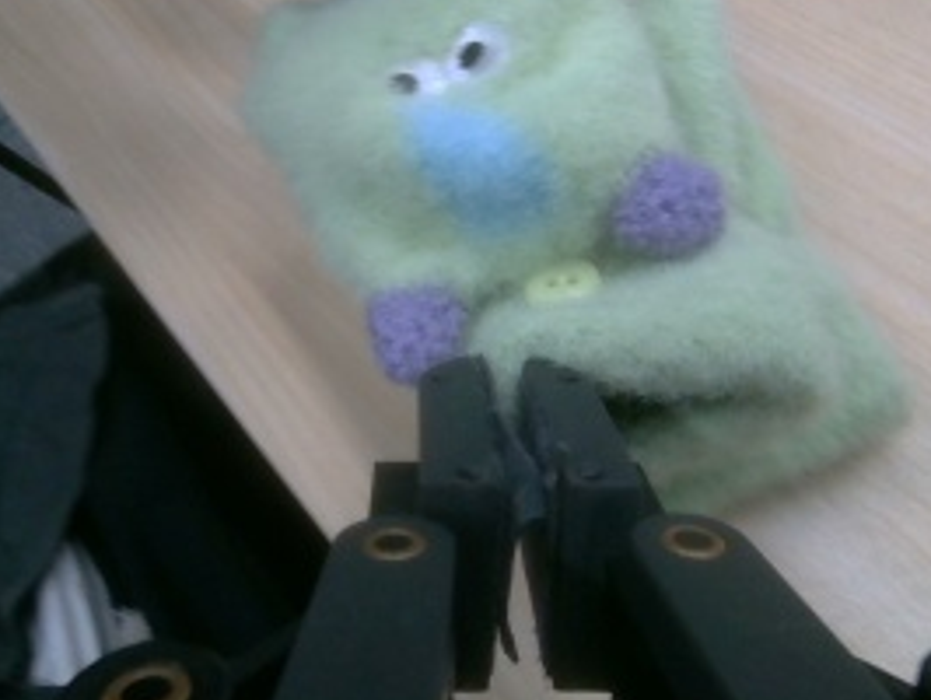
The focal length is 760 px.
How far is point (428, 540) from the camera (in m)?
0.067
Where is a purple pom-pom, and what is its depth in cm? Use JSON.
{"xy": [670, 204], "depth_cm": 9.4}
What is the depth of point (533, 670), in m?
0.130
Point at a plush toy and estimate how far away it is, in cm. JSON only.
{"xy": [502, 117], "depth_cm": 9.5}
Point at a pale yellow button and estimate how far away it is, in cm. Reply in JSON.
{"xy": [568, 281], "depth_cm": 9.9}
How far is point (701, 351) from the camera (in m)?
0.088
